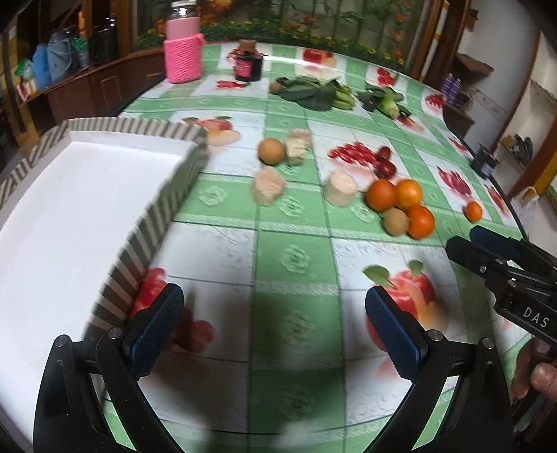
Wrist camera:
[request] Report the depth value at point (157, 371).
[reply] around 9.6 centimeters
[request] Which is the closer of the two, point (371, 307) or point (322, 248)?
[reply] point (371, 307)
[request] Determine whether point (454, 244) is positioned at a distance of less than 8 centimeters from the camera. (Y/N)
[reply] N
